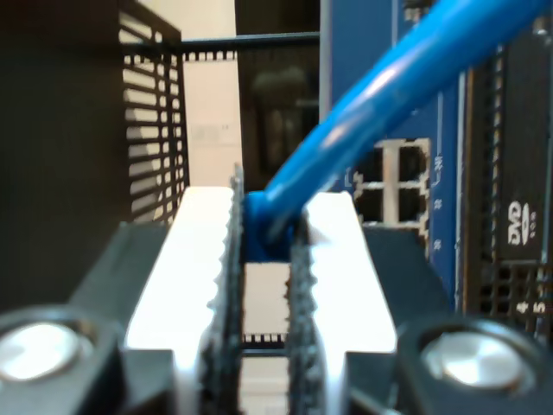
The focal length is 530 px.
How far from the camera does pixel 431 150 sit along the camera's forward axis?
191 mm

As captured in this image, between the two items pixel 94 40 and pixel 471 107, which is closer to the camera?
pixel 471 107

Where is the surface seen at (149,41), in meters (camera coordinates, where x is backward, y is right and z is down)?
(-0.492, -0.124, -0.152)

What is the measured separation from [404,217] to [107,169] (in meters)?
0.266

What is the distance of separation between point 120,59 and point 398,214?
310mm

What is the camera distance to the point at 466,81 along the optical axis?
0.182m

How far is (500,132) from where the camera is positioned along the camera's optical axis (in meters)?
0.180

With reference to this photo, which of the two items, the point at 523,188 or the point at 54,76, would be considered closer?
the point at 523,188

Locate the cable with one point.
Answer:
(406,65)

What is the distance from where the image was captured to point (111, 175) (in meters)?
0.399

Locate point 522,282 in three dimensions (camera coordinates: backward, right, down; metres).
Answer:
(-0.186, 0.084, 0.027)

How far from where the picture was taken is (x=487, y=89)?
0.179m

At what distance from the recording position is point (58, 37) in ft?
1.059

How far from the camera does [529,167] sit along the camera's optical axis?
180mm

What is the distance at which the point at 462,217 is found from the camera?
18.8 centimetres

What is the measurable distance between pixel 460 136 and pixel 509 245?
41 mm

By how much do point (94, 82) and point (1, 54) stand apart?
10.7cm
